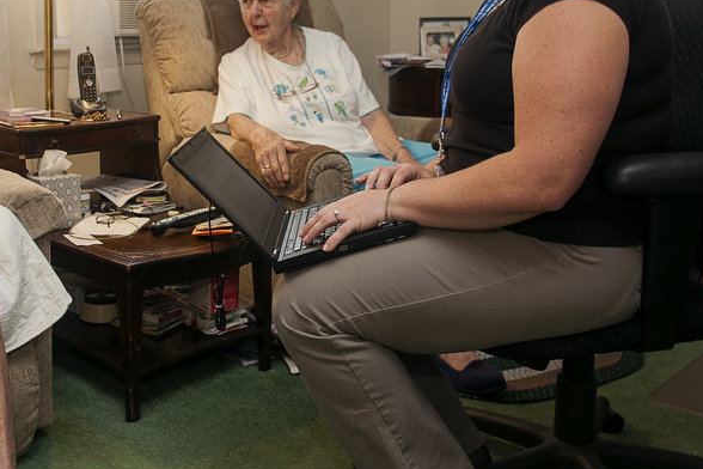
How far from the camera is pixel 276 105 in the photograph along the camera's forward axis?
2424 mm

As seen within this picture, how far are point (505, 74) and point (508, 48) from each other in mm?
39

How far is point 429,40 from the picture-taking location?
3.55 metres

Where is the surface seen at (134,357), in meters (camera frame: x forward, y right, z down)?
(1.85, -0.49, 0.28)

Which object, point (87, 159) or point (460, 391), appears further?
point (87, 159)

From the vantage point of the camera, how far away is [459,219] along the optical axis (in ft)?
4.14

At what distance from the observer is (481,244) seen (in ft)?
4.21

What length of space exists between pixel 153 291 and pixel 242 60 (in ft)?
2.48

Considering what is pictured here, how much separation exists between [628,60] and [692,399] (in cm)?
120

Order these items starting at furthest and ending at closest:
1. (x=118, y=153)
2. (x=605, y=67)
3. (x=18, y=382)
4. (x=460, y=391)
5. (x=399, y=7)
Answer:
(x=399, y=7) → (x=118, y=153) → (x=460, y=391) → (x=18, y=382) → (x=605, y=67)

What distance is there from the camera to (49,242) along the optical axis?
175cm

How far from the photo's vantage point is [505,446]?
6.04ft

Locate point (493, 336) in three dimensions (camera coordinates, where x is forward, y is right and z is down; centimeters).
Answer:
(130, 21, 15)

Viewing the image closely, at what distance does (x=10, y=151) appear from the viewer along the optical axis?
217 centimetres

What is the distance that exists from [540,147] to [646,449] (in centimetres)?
72

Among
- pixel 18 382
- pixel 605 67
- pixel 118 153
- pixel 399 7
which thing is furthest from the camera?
pixel 399 7

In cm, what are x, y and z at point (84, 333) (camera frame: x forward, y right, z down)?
(212, -70, 26)

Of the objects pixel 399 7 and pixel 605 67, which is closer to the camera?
pixel 605 67

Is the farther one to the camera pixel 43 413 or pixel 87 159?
pixel 87 159

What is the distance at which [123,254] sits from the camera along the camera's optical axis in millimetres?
1851

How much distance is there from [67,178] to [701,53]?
145 cm

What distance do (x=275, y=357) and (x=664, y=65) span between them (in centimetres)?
134

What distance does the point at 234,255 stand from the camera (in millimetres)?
2005
